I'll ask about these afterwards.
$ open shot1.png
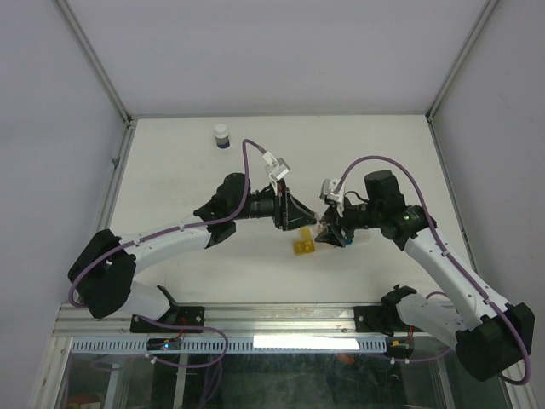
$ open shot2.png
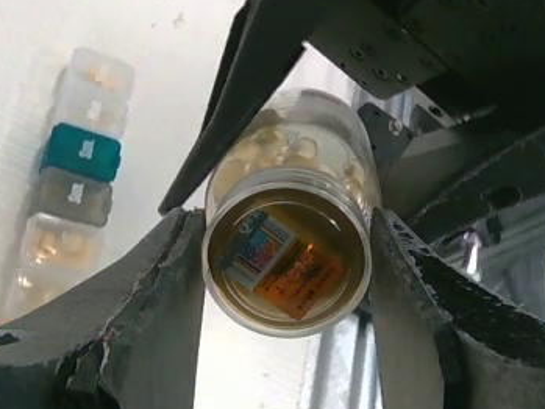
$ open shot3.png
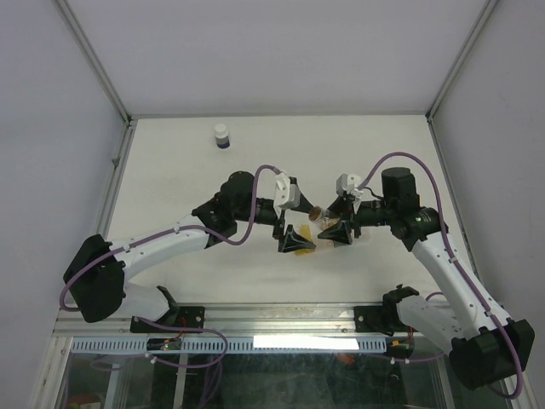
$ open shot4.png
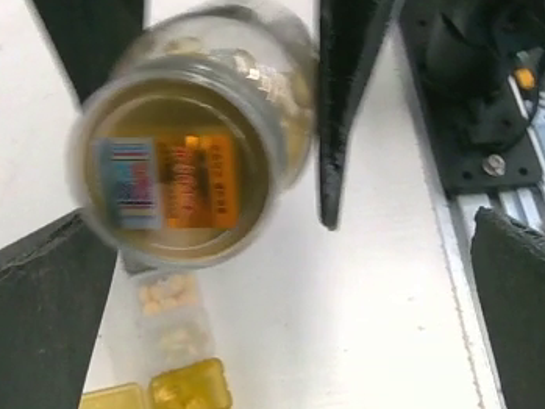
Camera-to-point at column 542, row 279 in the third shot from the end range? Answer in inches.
About 23.6 inches.
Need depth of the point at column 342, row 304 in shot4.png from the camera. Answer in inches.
14.7 inches or so.
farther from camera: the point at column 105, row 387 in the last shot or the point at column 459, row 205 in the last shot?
That would be the point at column 459, row 205 in the last shot.
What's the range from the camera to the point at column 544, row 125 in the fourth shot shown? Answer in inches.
That's 17.2 inches.
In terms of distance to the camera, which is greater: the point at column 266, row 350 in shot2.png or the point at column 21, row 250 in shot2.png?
The point at column 266, row 350 in shot2.png is the more distant one.
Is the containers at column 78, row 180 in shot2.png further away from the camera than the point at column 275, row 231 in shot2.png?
yes
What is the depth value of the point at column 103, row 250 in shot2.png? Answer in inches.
It's about 14.0 inches away.
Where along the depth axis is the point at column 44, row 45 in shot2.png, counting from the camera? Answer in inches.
Roughly 15.1 inches.
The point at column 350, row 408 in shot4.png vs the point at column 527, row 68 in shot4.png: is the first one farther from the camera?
no
